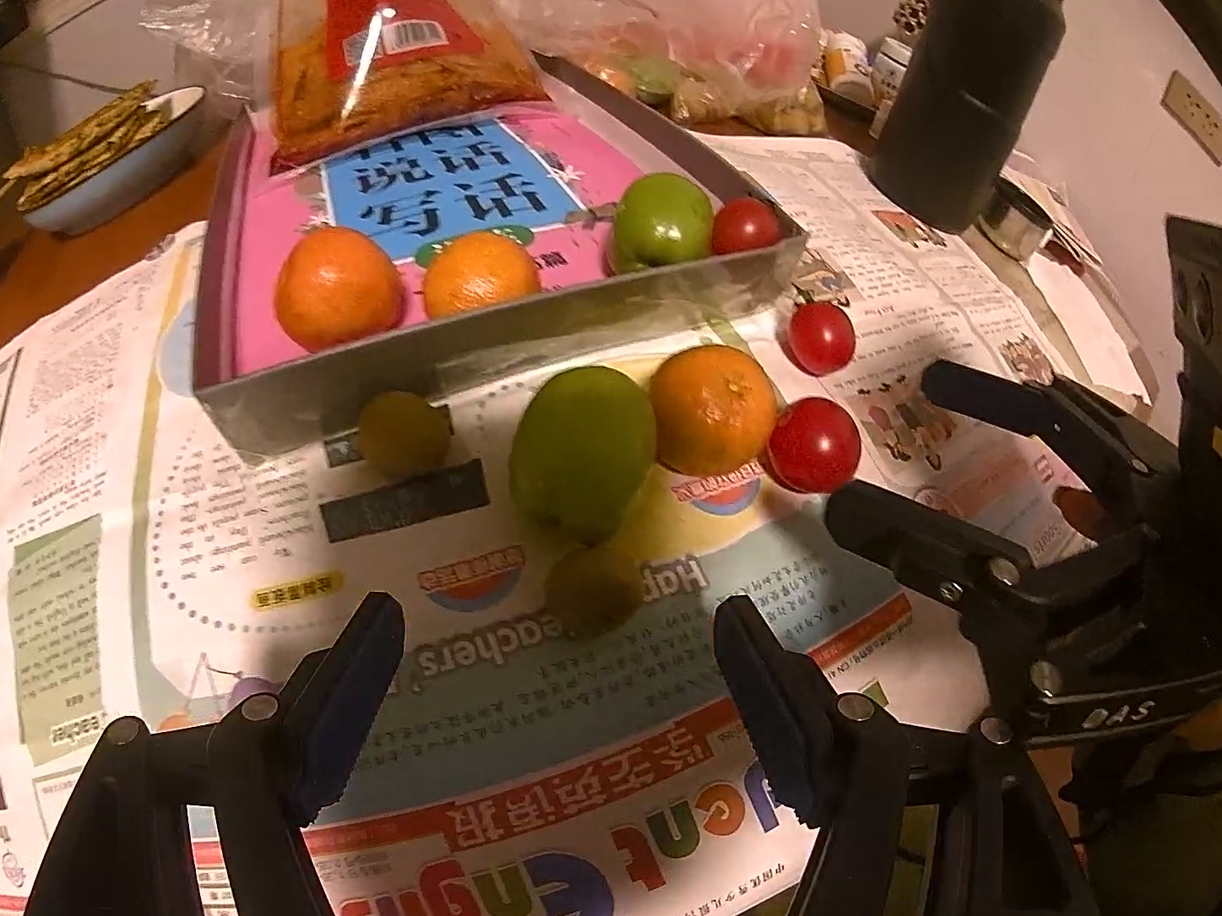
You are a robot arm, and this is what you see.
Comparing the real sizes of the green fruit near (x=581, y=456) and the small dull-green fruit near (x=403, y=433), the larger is the green fruit.
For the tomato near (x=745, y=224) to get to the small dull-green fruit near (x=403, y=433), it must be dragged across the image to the left.
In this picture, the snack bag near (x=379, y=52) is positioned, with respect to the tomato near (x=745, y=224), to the left.
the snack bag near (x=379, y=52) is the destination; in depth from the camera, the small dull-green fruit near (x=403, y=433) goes farther
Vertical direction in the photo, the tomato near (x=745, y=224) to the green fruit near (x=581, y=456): down.
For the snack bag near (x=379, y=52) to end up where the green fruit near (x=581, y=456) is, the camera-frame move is 109mm to the right, 233mm down and 89mm back.
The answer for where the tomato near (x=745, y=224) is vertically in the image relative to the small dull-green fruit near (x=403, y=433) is up.
